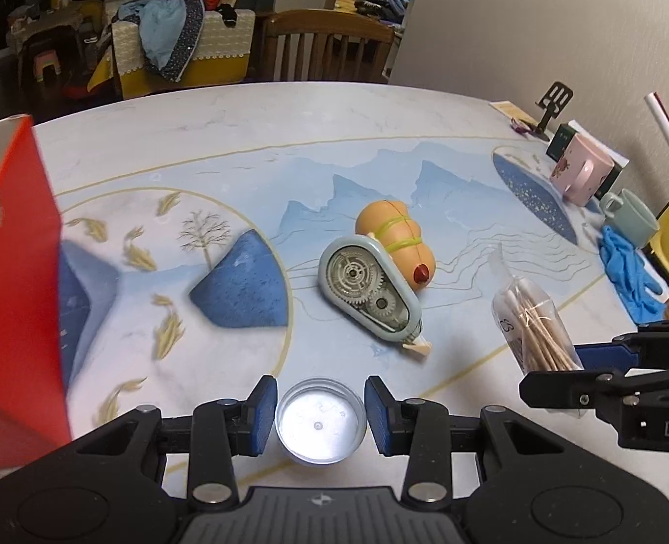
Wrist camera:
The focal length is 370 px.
the orange toy at <398, 242> further from lens than the small round lid at <321, 427>
Answer yes or no. Yes.
the point at <362, 186> further from lens than the point at <539, 22>
Answer yes or no. No.
the point at <397, 354> further from lens than the point at <510, 438>
Answer yes or no. Yes.
the point at <557, 379> further from lens than the point at <435, 149>
Answer yes or no. No.
In three-dimensional space, how far apart are the orange toy at <398, 242> and the small round lid at <321, 427>, in centimetres? No need to be exact. They're about 15 cm apart.
How far away from the viewer does the point at <162, 22> sit, in centimetres? No need to be exact. It's about 120 cm away.
How long would a straight line from the point at <162, 22> to the point at <539, 22> be, in centimetres? No need to be exact. That's roughly 144 cm.
